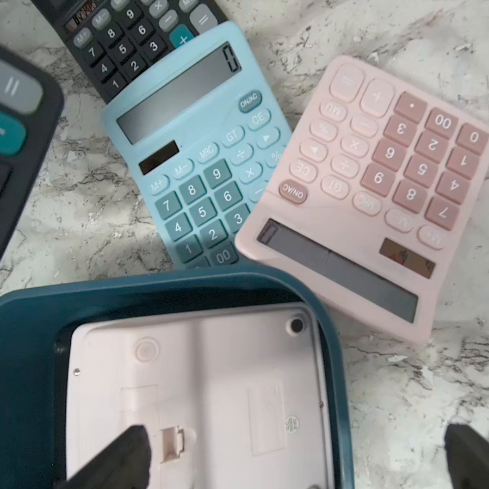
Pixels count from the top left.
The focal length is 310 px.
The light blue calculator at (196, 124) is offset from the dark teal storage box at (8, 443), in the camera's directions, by 132 mm right, 208 mm up and 1 mm back.
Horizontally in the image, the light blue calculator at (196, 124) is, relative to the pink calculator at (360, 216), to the left.
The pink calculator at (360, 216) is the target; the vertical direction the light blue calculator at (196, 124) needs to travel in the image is down.
